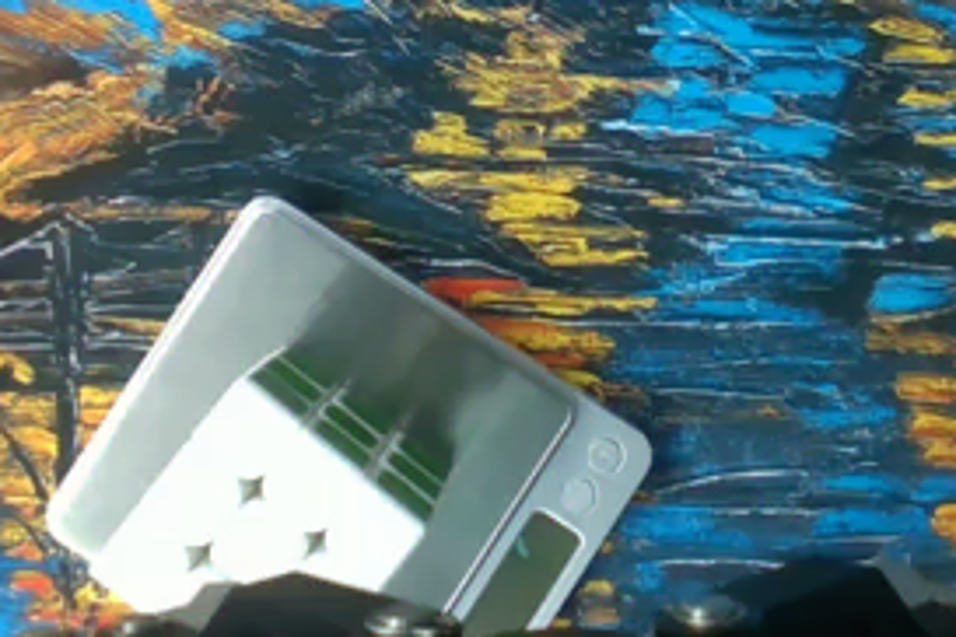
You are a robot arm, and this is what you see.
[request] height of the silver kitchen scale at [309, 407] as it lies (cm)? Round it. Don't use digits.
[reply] Seven centimetres
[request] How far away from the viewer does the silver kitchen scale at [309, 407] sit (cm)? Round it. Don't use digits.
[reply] Thirty-seven centimetres
